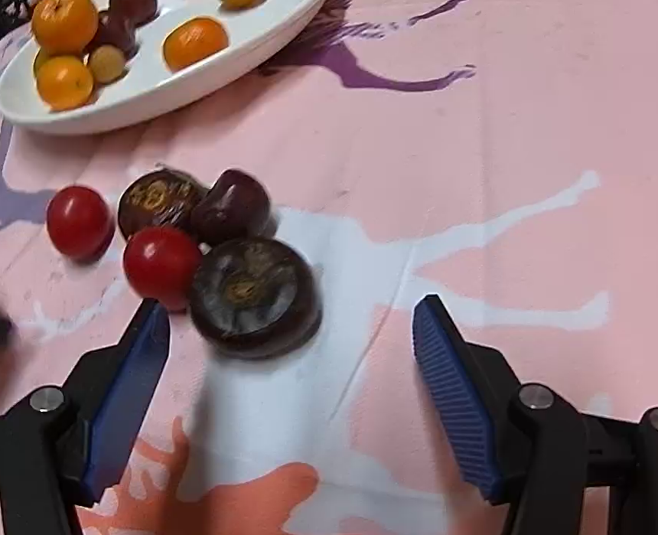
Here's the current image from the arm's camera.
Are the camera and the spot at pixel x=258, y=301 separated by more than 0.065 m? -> Yes.
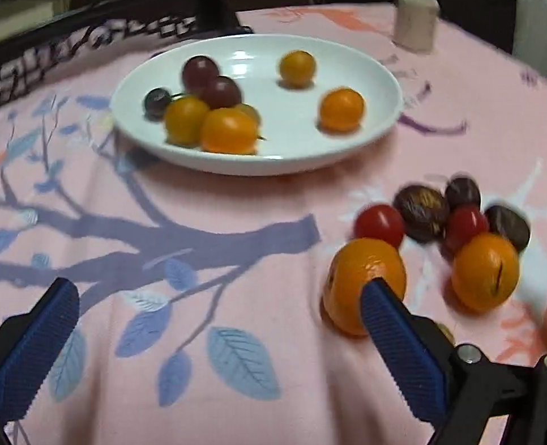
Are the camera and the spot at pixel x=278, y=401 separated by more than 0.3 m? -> No.
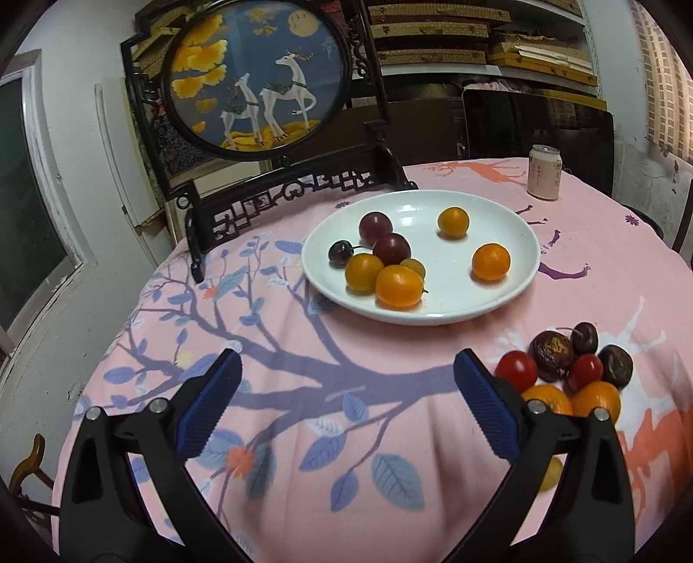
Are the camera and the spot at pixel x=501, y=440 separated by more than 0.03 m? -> Yes.
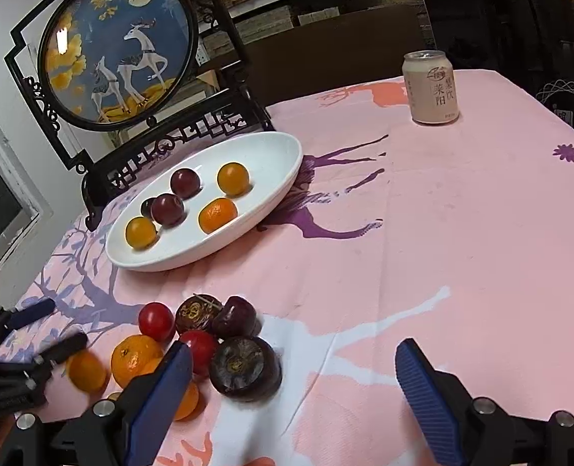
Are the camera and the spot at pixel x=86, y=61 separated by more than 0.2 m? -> Yes.
